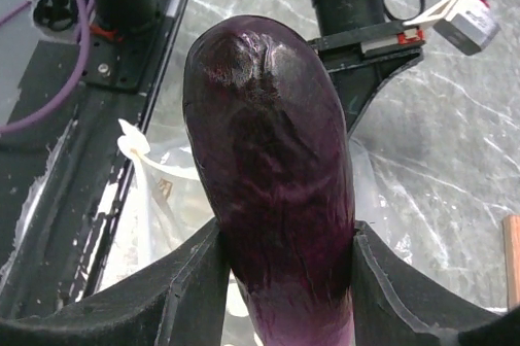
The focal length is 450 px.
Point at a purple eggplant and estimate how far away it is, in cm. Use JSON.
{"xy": [265, 119], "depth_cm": 10.3}
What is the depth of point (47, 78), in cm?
45.4
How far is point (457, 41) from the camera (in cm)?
37.0
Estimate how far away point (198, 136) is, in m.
0.111
